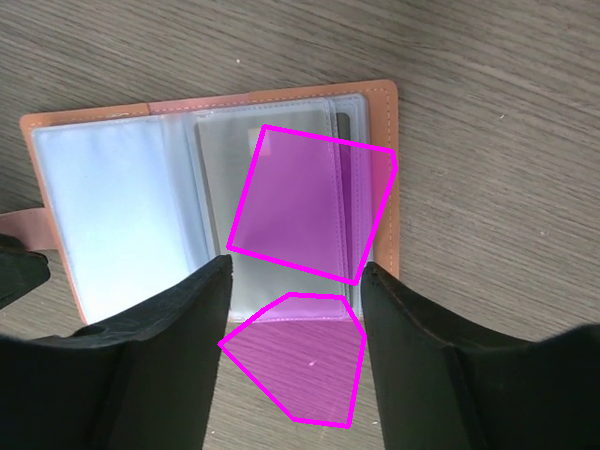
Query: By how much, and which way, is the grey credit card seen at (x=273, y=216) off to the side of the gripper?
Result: 0.9 centimeters left.
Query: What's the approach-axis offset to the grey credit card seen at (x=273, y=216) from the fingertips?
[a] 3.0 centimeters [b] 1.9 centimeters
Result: b
